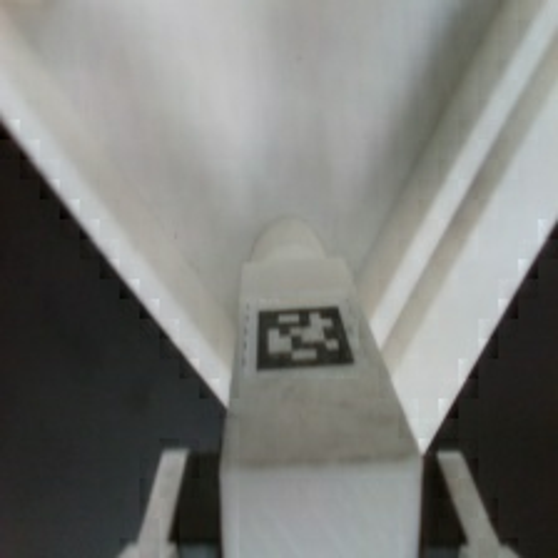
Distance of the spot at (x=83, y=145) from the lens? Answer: Approx. 13.3 centimeters
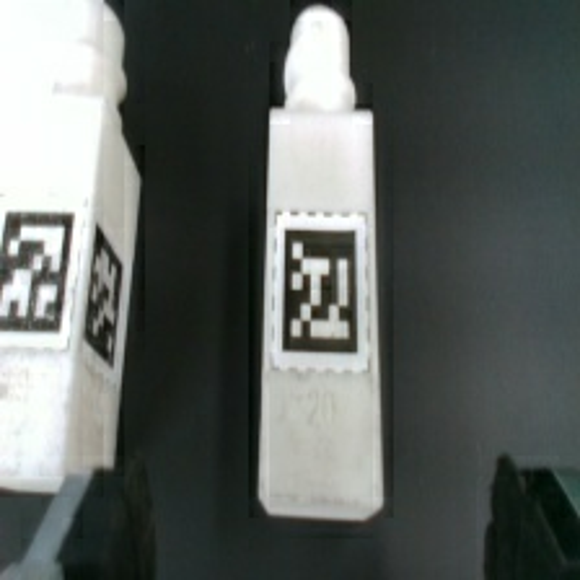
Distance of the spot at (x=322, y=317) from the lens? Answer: Approx. 10.9 centimeters
